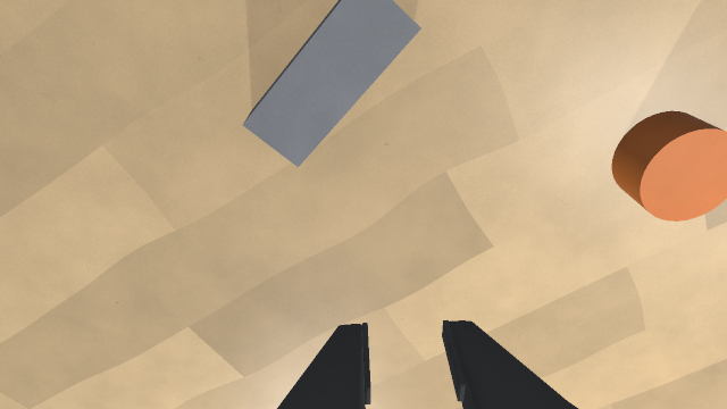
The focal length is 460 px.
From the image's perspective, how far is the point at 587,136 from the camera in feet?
0.704

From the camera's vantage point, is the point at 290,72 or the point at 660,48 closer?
the point at 290,72

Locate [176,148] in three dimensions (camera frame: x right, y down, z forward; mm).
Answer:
(-85, -26, 211)

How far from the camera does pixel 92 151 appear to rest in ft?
0.692

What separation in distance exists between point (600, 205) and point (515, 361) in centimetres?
17.4

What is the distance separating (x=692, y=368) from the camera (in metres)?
0.289

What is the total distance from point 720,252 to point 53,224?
34.4 centimetres

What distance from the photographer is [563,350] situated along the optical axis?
27.9cm

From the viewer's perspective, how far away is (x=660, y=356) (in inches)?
11.16

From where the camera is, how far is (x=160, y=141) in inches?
8.25

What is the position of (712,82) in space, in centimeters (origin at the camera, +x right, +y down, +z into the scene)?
(15.4, -5.4, 20.4)

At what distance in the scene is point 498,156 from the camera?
0.715 ft

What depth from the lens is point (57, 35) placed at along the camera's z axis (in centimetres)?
18.7

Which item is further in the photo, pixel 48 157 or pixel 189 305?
pixel 189 305

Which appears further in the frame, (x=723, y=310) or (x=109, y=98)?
(x=723, y=310)

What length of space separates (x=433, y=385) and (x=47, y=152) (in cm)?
24.5

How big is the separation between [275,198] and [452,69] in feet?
0.331
